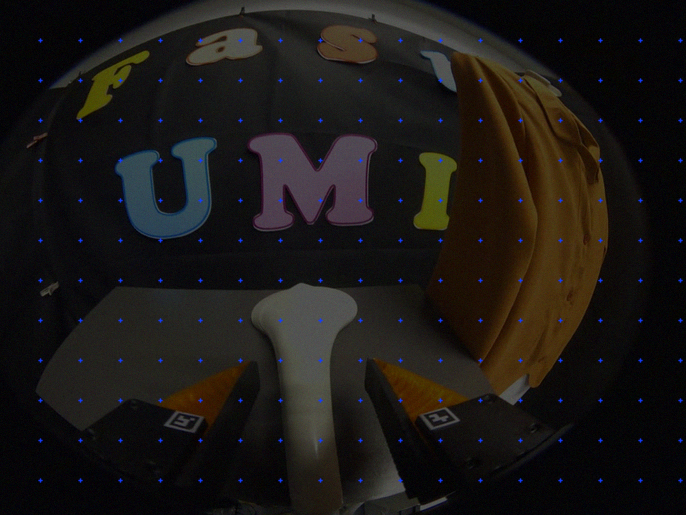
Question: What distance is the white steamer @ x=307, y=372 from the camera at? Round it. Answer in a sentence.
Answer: It's roughly 15 cm from the lens.

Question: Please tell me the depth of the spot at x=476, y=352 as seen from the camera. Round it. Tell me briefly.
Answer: Roughly 20 cm.

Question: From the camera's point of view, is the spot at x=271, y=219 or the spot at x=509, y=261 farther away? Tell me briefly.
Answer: The spot at x=271, y=219.

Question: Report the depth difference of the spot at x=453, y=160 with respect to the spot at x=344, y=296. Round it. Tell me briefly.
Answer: Around 47 cm, I think.

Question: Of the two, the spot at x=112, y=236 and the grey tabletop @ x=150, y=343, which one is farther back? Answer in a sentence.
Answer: The spot at x=112, y=236 is the farther one.

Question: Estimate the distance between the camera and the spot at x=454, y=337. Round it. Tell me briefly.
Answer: Around 24 cm.

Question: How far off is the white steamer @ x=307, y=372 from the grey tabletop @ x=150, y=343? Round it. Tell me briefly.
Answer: Roughly 20 cm.

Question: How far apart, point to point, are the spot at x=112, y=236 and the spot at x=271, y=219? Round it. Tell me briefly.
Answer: Close to 54 cm.

